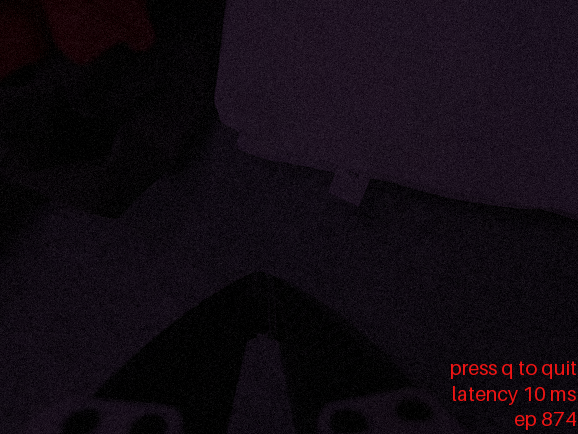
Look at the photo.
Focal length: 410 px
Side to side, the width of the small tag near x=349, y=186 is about 1.6 cm.
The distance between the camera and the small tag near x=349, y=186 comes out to 18.6 cm.
